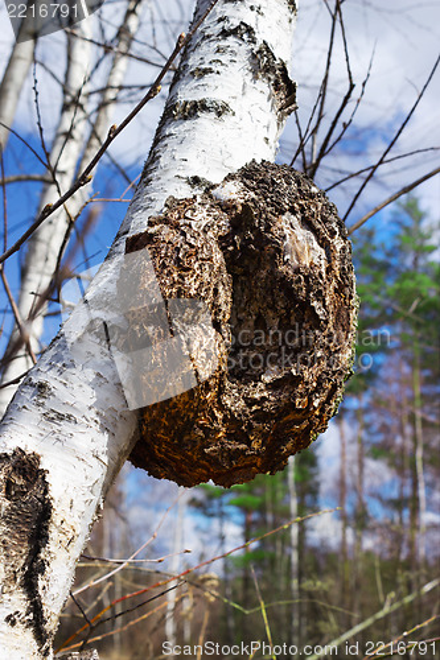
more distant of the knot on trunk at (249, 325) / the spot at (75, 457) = the knot on trunk at (249, 325)
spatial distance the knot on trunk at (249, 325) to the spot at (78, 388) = 8.6 inches
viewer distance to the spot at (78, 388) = 24.7 inches
